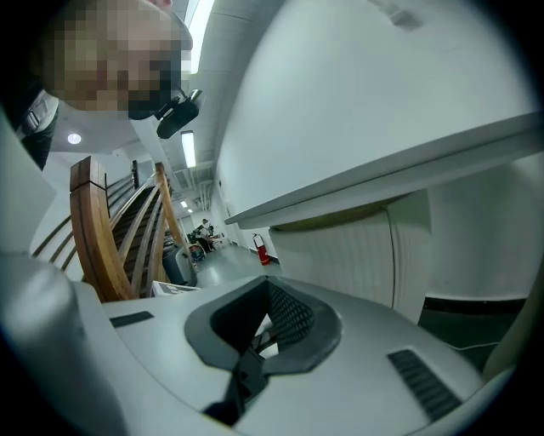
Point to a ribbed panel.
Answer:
[339, 256]

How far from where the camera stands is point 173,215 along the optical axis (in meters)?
2.045

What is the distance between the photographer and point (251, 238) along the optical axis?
2310 mm

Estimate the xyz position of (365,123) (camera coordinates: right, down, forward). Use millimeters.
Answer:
(396, -393, 410)

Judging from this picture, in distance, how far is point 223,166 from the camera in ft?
7.923

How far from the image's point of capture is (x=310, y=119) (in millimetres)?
625

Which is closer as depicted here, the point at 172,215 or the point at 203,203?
the point at 172,215

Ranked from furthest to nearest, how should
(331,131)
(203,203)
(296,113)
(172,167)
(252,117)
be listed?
(203,203)
(172,167)
(252,117)
(296,113)
(331,131)

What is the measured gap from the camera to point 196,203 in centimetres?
450.4

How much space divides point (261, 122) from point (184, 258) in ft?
6.622

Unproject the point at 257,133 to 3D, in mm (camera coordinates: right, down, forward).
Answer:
(-141, -785, 1102)

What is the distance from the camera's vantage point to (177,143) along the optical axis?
1976mm

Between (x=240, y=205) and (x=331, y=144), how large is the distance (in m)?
1.865

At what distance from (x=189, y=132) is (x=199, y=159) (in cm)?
144.4

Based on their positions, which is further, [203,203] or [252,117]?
[203,203]

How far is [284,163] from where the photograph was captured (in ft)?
3.133

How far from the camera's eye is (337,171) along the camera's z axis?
61.2cm

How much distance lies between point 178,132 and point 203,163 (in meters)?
1.086
